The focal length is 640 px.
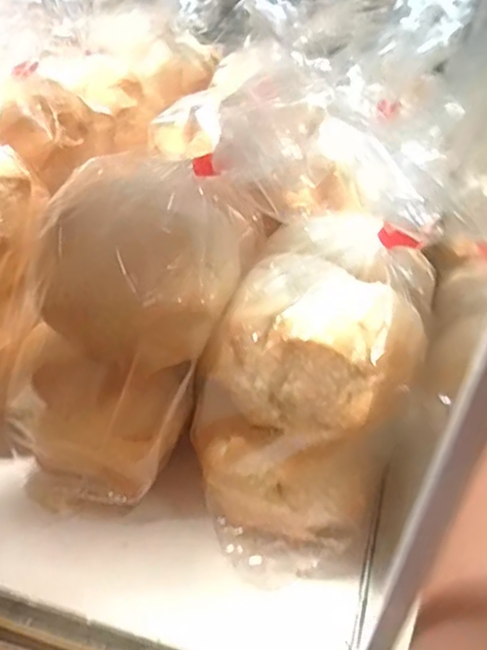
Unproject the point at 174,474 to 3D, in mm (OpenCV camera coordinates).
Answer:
(-31, 68, 292)

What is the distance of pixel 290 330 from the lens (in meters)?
0.222

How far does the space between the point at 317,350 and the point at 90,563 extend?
13.8 centimetres

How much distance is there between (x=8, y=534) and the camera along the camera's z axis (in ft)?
0.914

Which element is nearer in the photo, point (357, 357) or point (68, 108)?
point (357, 357)

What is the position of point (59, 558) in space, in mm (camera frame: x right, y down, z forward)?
(-78, 99, 272)

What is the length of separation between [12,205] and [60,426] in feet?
0.324

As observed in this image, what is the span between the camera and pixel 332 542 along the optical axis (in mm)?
264

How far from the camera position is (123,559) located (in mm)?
273

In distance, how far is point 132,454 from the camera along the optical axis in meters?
0.272

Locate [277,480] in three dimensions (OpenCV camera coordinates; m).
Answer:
(0.014, 0.062, 0.257)

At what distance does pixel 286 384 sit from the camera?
229 mm

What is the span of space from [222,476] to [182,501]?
38 mm

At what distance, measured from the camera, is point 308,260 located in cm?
24.0

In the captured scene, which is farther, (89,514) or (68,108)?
(68,108)

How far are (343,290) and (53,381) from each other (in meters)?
0.121

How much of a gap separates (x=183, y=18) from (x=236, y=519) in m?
0.324

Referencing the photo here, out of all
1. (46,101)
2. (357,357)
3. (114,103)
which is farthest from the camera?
(114,103)

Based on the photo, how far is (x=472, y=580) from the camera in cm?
17.7

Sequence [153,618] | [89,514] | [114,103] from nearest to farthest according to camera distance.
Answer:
[153,618] → [89,514] → [114,103]

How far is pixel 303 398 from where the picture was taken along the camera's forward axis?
229 millimetres

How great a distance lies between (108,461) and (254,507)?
0.213ft

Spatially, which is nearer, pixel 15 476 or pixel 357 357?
pixel 357 357
